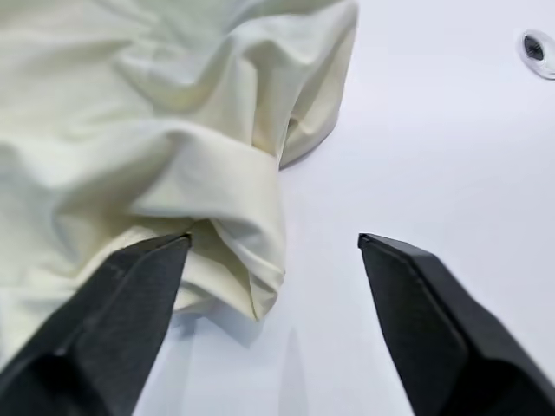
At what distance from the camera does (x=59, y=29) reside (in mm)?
178

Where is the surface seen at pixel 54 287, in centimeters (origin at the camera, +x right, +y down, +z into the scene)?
(-11.4, 3.3, 13.3)

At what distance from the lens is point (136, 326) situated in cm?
6.6

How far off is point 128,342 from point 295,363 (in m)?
0.138

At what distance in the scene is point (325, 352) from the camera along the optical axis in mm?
179

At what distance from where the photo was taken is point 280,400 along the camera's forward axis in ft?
0.556

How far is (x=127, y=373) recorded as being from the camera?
62 millimetres

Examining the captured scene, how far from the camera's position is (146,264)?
70 millimetres

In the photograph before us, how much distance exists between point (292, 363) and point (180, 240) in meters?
0.127

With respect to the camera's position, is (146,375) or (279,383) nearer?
(146,375)

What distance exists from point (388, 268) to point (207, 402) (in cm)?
15.0

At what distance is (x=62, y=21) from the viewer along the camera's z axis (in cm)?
18.0

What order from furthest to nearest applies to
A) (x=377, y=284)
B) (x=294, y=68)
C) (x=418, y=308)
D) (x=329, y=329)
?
(x=329, y=329) > (x=294, y=68) > (x=377, y=284) > (x=418, y=308)

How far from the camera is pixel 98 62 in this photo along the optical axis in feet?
0.594

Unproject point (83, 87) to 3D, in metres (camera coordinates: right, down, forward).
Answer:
(-0.132, -0.091, 0.177)

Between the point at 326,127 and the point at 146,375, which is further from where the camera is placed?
the point at 326,127

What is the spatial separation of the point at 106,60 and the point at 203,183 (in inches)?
5.88

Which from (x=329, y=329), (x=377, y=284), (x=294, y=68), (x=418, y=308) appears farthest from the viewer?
(x=329, y=329)

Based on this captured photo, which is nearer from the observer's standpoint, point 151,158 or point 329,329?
point 151,158

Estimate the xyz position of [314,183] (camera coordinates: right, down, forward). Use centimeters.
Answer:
(2.7, -3.0, 19.8)

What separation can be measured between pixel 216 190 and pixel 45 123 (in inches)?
5.59

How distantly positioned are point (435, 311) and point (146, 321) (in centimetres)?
7.1

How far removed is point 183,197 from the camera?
4.47 inches
